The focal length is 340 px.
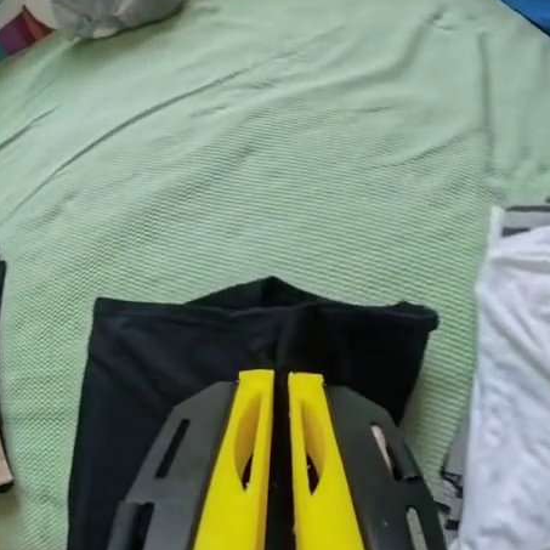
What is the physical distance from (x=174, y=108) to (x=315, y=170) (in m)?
0.293

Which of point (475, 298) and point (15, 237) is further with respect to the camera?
point (15, 237)

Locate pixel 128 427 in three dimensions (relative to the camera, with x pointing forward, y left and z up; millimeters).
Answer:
(324, 165, -157)

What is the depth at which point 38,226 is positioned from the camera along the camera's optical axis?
0.488m

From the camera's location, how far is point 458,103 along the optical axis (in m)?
0.453

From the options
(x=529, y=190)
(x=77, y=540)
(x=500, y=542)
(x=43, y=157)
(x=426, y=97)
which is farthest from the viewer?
(x=43, y=157)

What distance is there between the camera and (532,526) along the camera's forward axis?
18.7 centimetres

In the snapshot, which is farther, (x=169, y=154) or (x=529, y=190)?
(x=169, y=154)

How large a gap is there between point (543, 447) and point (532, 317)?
4.70 inches

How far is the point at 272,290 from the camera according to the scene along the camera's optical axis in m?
0.352

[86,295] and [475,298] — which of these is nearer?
[475,298]

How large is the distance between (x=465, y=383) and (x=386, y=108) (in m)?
0.385

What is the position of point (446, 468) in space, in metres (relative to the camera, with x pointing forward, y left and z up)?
(0.252, -0.162, -0.169)

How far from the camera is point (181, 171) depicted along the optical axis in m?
0.463

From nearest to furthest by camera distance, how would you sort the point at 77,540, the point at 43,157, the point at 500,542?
the point at 500,542 → the point at 77,540 → the point at 43,157

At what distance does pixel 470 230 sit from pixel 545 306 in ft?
0.419

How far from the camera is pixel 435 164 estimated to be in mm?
399

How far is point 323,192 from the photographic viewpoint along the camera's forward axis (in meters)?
0.405

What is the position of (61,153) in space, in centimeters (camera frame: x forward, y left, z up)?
(56.2, 38.7, 24.9)

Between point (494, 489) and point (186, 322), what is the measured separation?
35.0 cm

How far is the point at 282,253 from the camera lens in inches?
14.92

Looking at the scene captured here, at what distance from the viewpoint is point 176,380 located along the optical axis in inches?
12.99

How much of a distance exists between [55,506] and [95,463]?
11.0 centimetres
